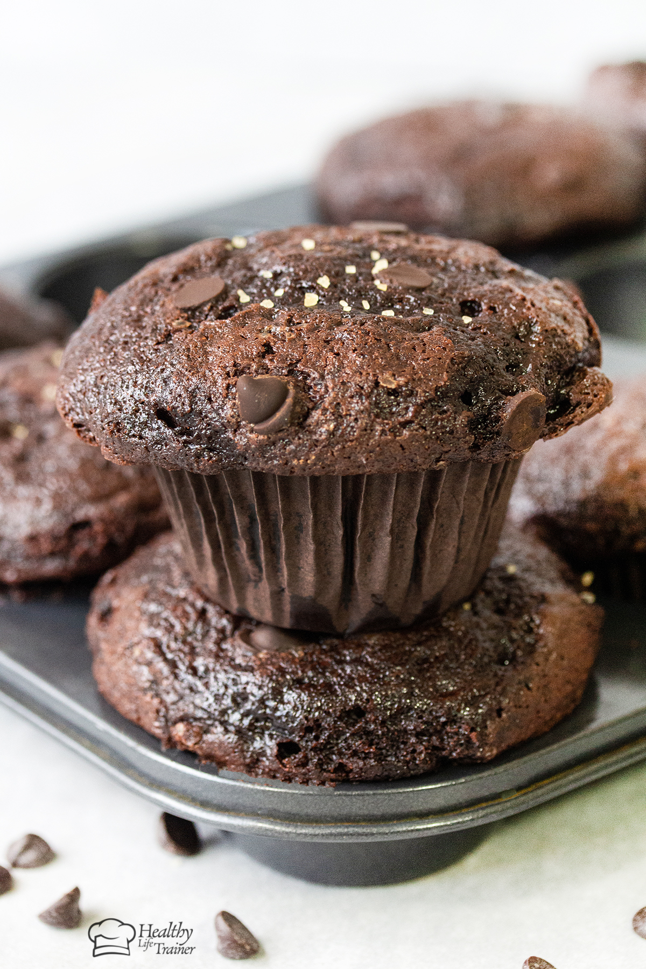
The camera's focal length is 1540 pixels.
Query: From this vantage point, how far off is the chocolate chip located at (523, 420)?
Result: 23.8 centimeters.
Query: How far away from the viewer does the brown paper muffin liner sit?
Result: 25.5 centimeters.
Query: How far away does the point at (519, 548) sit from the point where this was shot?
Result: 29.7 centimeters.
Query: Range to the point at (118, 485)?
Result: 32.8 centimeters.
Query: Say how far the brown paper muffin liner located at (339, 542) is from the chocolate chip located at (523, 420).
Result: 3.8 centimeters.
Query: I need the actual distance from the point at (118, 485) to the point at (533, 721), not the on-screen one.
Result: 10.9 centimeters.
Query: How far does the point at (533, 721) lie from the point of view of this shot?
Result: 26.8 centimeters.
